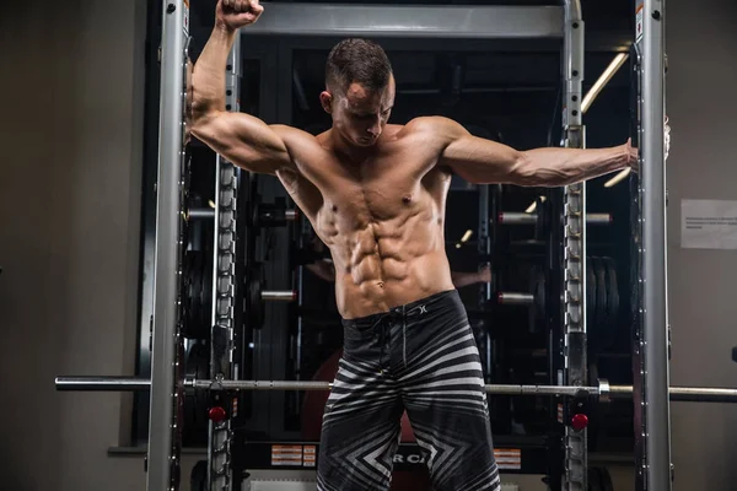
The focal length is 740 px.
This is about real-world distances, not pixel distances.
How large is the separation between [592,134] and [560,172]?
3.37 m

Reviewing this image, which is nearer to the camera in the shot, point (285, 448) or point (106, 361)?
point (285, 448)

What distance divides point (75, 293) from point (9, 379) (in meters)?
0.50

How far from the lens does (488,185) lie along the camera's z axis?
351 cm

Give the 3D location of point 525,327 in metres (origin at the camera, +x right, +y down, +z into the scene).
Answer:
(0.85, 0.45, 4.03)

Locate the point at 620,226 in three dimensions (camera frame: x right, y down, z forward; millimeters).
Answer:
(1515, -114, 4438)

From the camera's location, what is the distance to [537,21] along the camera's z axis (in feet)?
8.83

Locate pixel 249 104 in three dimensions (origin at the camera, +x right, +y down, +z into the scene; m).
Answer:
(-0.64, -0.76, 3.99)

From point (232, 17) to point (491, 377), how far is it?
8.15 ft

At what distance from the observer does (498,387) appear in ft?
7.55

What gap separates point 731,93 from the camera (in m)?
3.62

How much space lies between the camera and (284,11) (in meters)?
2.76

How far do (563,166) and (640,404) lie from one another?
0.62 m

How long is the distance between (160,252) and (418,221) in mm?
638

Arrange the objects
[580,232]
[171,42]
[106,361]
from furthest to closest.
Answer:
[106,361] → [580,232] → [171,42]

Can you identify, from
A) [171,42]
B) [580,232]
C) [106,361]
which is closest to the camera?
[171,42]

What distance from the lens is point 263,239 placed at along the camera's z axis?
3.64 metres

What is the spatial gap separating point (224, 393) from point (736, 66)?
2893mm

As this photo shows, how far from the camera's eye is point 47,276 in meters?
3.52

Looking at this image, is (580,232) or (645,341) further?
(580,232)

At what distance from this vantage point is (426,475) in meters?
2.82

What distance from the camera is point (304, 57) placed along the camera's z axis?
173 inches

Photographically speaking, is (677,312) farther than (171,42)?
Yes
